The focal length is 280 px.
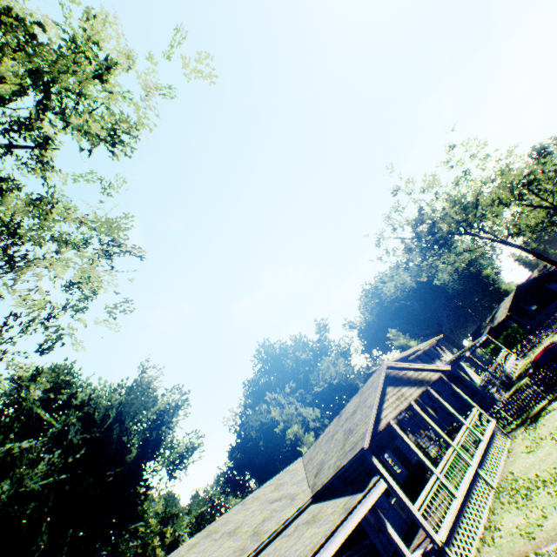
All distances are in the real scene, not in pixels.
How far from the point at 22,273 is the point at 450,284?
82.7 meters

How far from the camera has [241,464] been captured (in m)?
45.0

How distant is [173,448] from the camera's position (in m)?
38.1

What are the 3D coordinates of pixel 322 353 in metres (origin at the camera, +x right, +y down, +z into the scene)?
(8.66, 14.83, 54.88)

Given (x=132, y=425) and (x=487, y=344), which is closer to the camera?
(x=132, y=425)

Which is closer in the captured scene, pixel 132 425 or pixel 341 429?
pixel 341 429

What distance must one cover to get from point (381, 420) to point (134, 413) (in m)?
35.6

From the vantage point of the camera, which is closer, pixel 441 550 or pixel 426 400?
pixel 441 550

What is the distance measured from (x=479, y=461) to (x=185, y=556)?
14335 millimetres

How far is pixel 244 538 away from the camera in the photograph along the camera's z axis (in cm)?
1152

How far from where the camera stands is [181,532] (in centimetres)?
5422

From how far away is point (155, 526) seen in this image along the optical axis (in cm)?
5203

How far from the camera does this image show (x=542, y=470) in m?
10.5

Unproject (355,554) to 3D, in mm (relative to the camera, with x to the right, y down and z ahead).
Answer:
(3409, 12232, 12328)

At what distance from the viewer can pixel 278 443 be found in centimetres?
4278

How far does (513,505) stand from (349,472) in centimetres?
671

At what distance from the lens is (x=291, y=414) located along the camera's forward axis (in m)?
38.4

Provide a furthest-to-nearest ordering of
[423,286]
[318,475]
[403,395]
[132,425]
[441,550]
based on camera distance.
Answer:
[423,286] → [132,425] → [403,395] → [318,475] → [441,550]

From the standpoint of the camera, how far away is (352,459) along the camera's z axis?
36.1 feet

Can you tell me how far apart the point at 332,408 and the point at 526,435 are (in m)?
37.7

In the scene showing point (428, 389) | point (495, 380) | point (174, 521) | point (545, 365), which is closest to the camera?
point (428, 389)

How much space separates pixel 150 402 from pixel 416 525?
37.4m

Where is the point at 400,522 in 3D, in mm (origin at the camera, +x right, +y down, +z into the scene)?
(5842, 11662, 13305)
